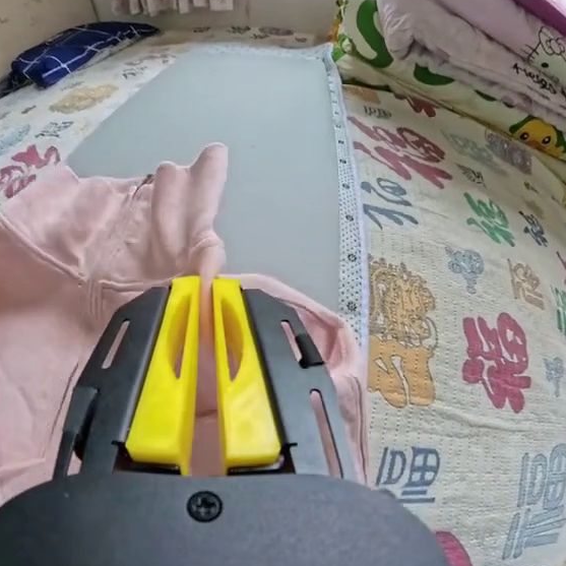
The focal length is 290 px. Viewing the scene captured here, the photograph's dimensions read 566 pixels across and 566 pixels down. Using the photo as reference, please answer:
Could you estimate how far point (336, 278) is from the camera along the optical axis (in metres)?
0.380

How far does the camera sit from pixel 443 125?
74.3 cm

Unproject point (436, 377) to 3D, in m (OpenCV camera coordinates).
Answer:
(0.202, 0.116, 0.341)

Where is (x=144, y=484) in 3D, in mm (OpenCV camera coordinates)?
(-25, 40, 44)

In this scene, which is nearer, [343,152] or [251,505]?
[251,505]

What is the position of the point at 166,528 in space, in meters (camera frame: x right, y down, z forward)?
(-0.018, 0.045, 0.038)

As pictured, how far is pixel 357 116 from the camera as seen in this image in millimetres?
671

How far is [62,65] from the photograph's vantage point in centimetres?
74.0

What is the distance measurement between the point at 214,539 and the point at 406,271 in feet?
1.408

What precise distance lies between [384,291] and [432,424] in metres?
0.182

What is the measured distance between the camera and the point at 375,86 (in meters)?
0.789

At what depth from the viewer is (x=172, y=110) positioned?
58.1cm

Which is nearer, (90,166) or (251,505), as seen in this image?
(251,505)

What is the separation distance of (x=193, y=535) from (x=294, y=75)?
99.7cm

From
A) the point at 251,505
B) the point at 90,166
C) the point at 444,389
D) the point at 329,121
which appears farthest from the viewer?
the point at 329,121

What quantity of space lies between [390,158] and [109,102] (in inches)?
29.29

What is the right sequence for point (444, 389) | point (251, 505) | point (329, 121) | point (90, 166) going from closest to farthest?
point (251, 505) → point (444, 389) → point (90, 166) → point (329, 121)

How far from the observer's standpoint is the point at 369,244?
16.94 inches

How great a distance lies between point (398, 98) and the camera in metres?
0.776

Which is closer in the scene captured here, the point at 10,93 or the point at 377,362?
the point at 377,362

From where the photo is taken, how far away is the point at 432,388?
0.333 m

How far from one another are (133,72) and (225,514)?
117.6cm

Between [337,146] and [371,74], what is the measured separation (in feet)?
1.531
